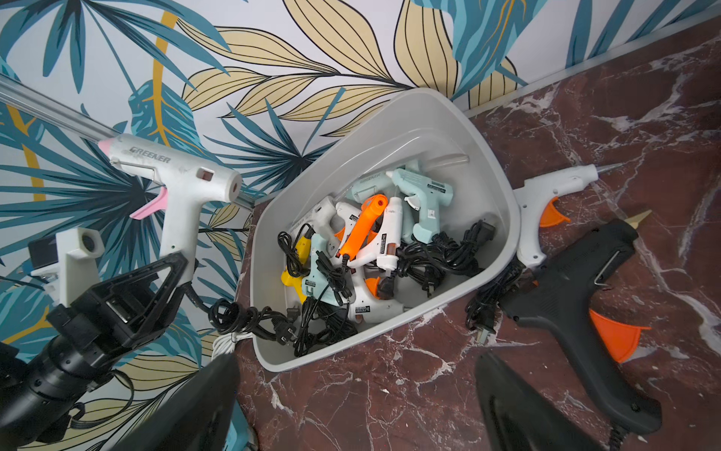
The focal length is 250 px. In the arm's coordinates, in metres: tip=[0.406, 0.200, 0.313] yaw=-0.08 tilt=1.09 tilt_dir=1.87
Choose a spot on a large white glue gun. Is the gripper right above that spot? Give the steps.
Large white glue gun: pixel (196, 182)
Where the gripper would land: (498, 372)
Error right in the image ≈ -0.229 m
Error up in the image ≈ 0.180 m
Image right, in the arm's axes = (cos(yaw), sin(yaw)) = (cos(-0.08), sin(-0.08)) = (0.997, -0.080)
Image up, in the arm's axes = (-sin(yaw), cos(yaw)) = (0.080, 0.997)
Move = error right · image right + error up · image up = -0.229 · (0.997, -0.080) + 0.180 · (0.080, 0.997) = (-0.214, 0.198) m
Target = tip + move = (0.406, 0.200) + (-0.214, 0.198) = (0.192, 0.398) m
Length of the move = √((-0.214)² + 0.198²) = 0.292 m
Lined up (within 0.02 m)? 0.292 ≥ 0.02, so no
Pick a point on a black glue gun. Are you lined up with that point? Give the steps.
Black glue gun: pixel (552, 307)
Where the gripper would land: (498, 372)
Error right in the image ≈ 0.072 m
Error up in the image ≈ 0.057 m
Image right, in the arm's axes = (cos(yaw), sin(yaw)) = (cos(-0.08), sin(-0.08)) = (0.997, -0.080)
Image up, in the arm's axes = (-sin(yaw), cos(yaw)) = (0.080, 0.997)
Move = error right · image right + error up · image up = 0.072 · (0.997, -0.080) + 0.057 · (0.080, 0.997) = (0.076, 0.051) m
Target = tip + move = (0.406, 0.200) + (0.076, 0.051) = (0.482, 0.251) m
Length of the move = √(0.076² + 0.051²) = 0.092 m
Lined up (within 0.02 m)? 0.092 ≥ 0.02, so no
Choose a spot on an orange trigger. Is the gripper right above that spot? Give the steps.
Orange trigger: pixel (552, 218)
Where the gripper would land: (498, 372)
Error right in the image ≈ 0.102 m
Error up in the image ≈ 0.158 m
Image right, in the arm's axes = (cos(yaw), sin(yaw)) = (cos(-0.08), sin(-0.08)) = (0.997, -0.080)
Image up, in the arm's axes = (-sin(yaw), cos(yaw)) = (0.080, 0.997)
Move = error right · image right + error up · image up = 0.102 · (0.997, -0.080) + 0.158 · (0.080, 0.997) = (0.114, 0.149) m
Target = tip + move = (0.406, 0.200) + (0.114, 0.149) = (0.520, 0.349) m
Length of the move = √(0.114² + 0.149²) = 0.188 m
Lined up (within 0.02 m)? 0.188 ≥ 0.02, so no
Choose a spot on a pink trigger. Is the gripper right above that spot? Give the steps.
Pink trigger: pixel (159, 204)
Where the gripper would land: (498, 372)
Error right in the image ≈ -0.292 m
Error up in the image ≈ 0.168 m
Image right, in the arm's axes = (cos(yaw), sin(yaw)) = (cos(-0.08), sin(-0.08)) = (0.997, -0.080)
Image up, in the arm's axes = (-sin(yaw), cos(yaw)) = (0.080, 0.997)
Move = error right · image right + error up · image up = -0.292 · (0.997, -0.080) + 0.168 · (0.080, 0.997) = (-0.278, 0.191) m
Target = tip + move = (0.406, 0.200) + (-0.278, 0.191) = (0.128, 0.391) m
Length of the move = √((-0.278)² + 0.191²) = 0.337 m
Lined up (within 0.02 m)? 0.337 ≥ 0.02, so no
